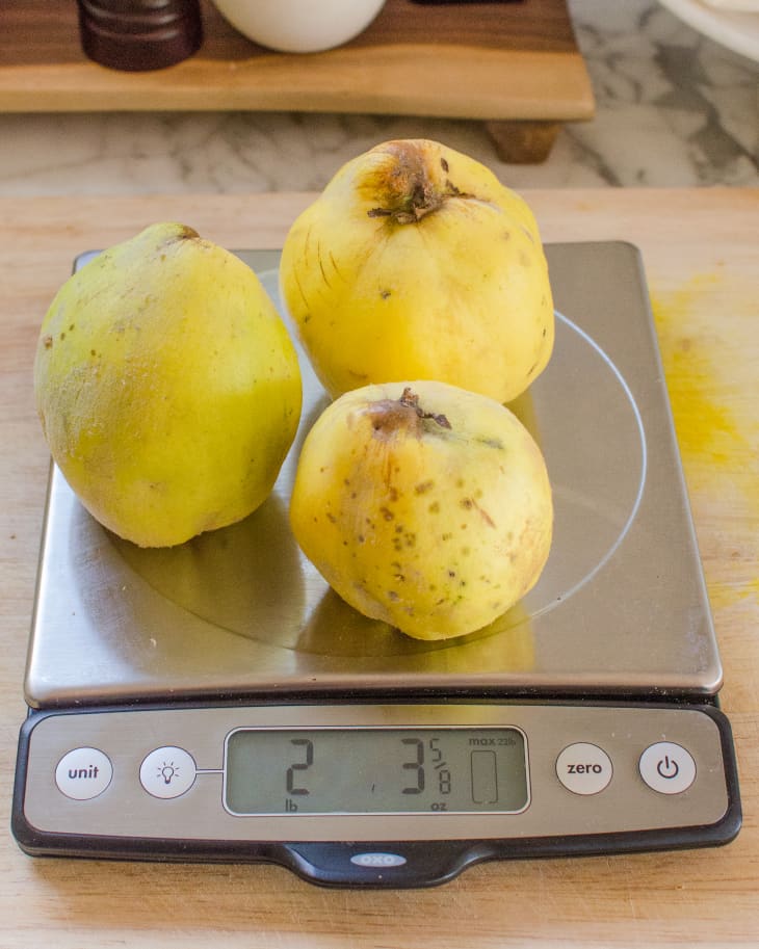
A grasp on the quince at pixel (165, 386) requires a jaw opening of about 7.6 cm.
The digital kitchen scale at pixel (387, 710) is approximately 21.6 cm in width.
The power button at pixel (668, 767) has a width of 1.7 cm.
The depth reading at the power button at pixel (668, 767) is 49.5 cm.
